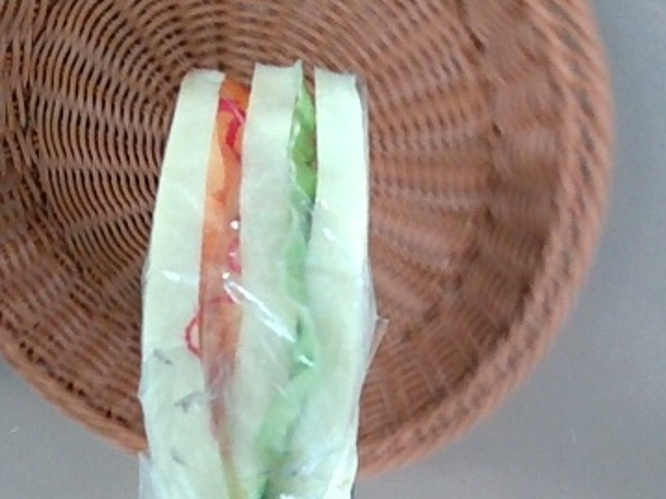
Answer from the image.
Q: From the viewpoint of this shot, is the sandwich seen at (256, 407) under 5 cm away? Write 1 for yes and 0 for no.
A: 0
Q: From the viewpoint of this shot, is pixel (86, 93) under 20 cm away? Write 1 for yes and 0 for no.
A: 0
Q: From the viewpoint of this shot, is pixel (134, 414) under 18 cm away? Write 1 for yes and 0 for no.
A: 0
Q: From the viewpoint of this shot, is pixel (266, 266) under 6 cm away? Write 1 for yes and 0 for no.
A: 0
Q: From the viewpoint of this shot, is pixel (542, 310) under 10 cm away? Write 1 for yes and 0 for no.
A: 0
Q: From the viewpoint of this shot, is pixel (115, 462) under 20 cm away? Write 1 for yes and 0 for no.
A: 0
